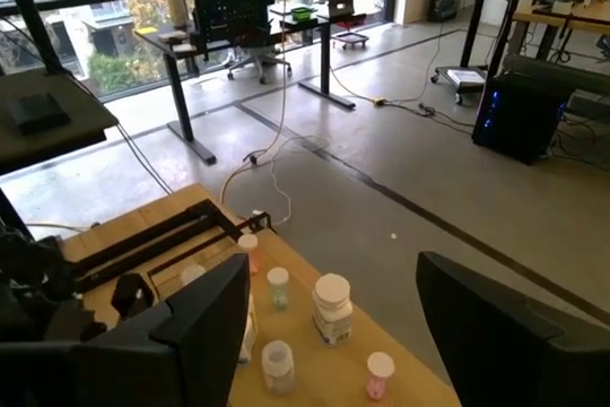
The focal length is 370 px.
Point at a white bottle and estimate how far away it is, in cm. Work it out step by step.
Pixel: (331, 315)
Edges: (314, 310), (351, 308)
Size in pixels = √((351 − 314)² + (310 − 308)²) = 37 px
Actual size ≈ 4.3 cm
Distance = focal length × actual size / size in pixels = 370 × 4.3 / 37 = 43.0 cm
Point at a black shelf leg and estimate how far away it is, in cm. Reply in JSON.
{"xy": [180, 126], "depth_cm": 287.8}
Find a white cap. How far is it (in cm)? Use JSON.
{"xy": [381, 365], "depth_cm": 36.8}
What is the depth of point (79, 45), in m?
3.29
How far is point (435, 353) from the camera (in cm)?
149.2
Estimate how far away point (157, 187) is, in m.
2.47
